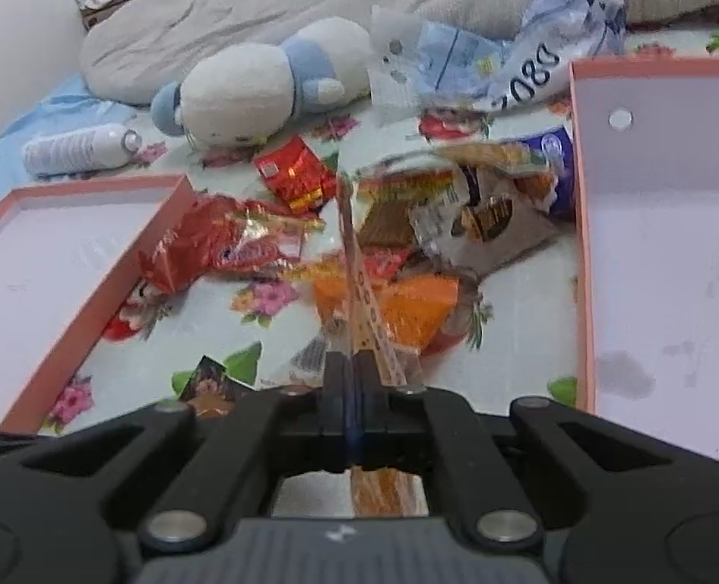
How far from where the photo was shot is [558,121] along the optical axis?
1.669 ft

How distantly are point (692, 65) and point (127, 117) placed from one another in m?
0.766

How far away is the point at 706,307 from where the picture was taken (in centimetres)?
31.9

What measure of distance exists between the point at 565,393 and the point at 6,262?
598mm

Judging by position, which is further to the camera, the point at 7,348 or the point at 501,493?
the point at 7,348

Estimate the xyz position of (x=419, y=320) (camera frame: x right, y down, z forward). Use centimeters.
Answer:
(3.5, 1.7, 33.3)

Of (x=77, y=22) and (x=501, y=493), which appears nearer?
(x=501, y=493)

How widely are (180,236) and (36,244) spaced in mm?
252

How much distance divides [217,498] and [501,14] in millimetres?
677

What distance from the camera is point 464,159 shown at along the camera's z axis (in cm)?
41.5

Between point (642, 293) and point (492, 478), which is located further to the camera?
point (642, 293)

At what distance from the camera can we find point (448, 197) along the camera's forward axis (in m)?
0.432

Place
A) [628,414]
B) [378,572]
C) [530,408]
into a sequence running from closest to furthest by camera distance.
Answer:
1. [378,572]
2. [530,408]
3. [628,414]

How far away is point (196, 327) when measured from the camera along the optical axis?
427mm

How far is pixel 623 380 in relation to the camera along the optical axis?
0.304 meters

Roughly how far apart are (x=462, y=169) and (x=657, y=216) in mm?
162

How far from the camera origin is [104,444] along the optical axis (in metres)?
0.078

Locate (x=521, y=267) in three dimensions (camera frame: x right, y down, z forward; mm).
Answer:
(116, -16, 393)

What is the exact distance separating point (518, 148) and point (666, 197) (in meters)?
0.131

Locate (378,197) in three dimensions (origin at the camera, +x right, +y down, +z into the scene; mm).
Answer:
(16, -81, 476)

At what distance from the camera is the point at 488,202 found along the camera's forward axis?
1.262 feet

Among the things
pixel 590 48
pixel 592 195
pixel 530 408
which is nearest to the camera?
pixel 530 408

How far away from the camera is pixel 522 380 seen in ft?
1.070
